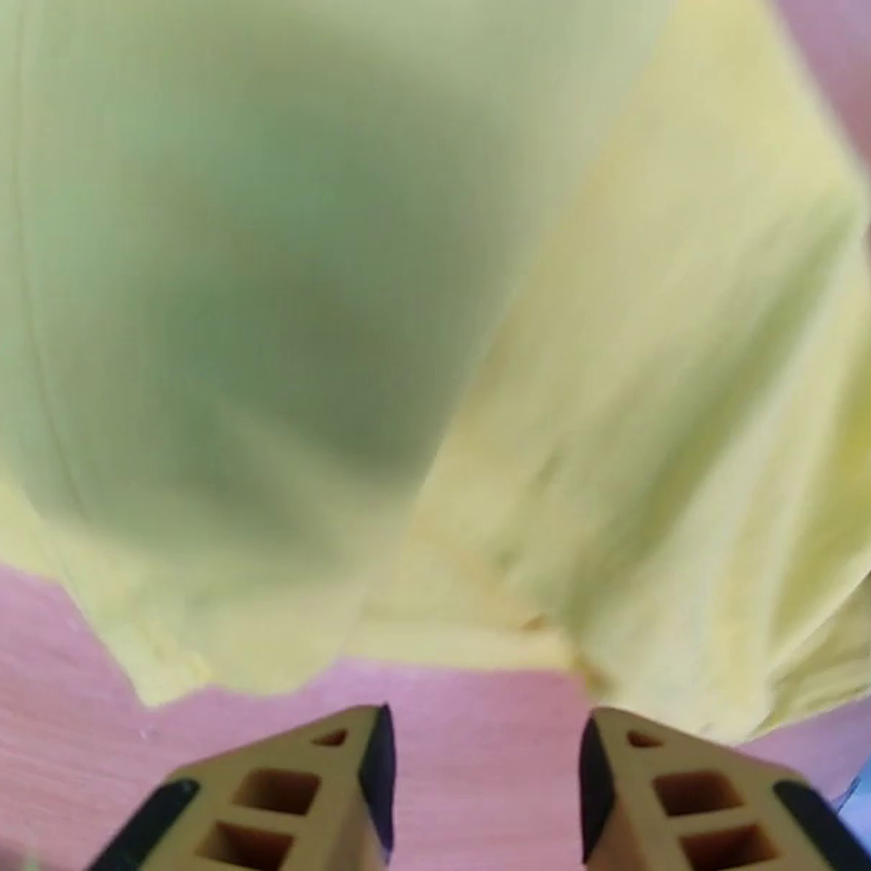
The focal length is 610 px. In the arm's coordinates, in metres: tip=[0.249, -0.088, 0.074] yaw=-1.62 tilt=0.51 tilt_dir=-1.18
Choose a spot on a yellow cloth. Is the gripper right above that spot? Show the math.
Yellow cloth: pixel (255, 228)
Going straight down, the gripper lands at: (381, 568)
Gap right in the picture ≈ -0.026 m
Gap up in the picture ≈ 0.083 m
Picture right, in the arm's axes = (cos(yaw), sin(yaw)) = (cos(-1.62), sin(-1.62)) = (-0.049, -0.999)
Picture up, in the arm's axes = (-sin(yaw), cos(yaw)) = (0.999, -0.049)
Move = gap right · picture right + gap up · picture up = -0.026 · (-0.049, -0.999) + 0.083 · (0.999, -0.049) = (0.084, 0.022) m
Target = tip + move = (0.249, -0.088) + (0.084, 0.022) = (0.333, -0.066) m
Distance to move = √(0.084² + 0.022²) = 0.087 m
Lined up (within 0.02 m)? 0.087 ≥ 0.02, so no
